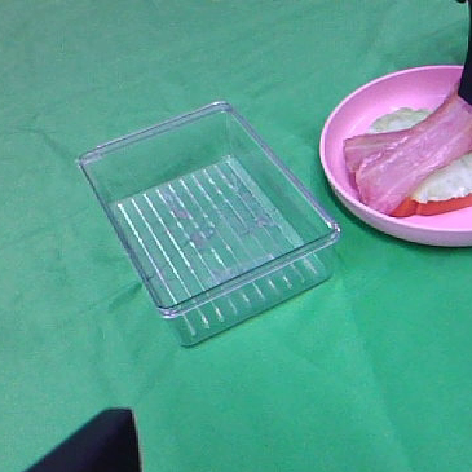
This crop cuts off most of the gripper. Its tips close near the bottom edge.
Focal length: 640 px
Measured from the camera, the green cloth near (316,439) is 387 mm away.
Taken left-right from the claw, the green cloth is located 6 mm to the right.
